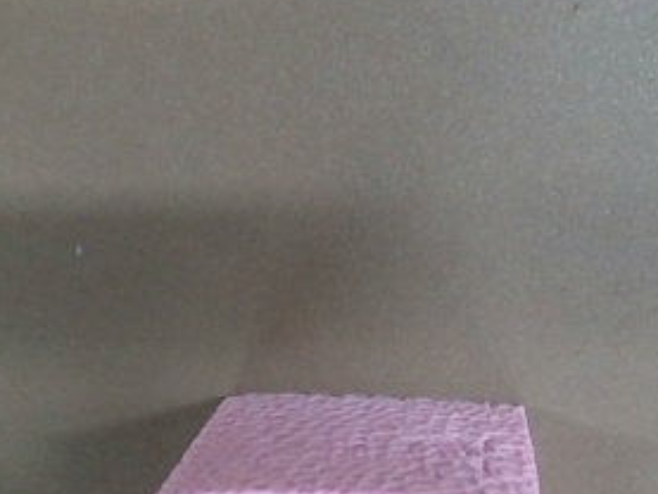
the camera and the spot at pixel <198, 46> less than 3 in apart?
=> no
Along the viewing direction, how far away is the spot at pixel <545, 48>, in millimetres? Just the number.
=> 176
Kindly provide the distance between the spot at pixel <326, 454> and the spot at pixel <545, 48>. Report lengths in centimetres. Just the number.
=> 8.8
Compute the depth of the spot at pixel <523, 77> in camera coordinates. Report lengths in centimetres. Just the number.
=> 17.7
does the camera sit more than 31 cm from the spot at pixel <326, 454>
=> no
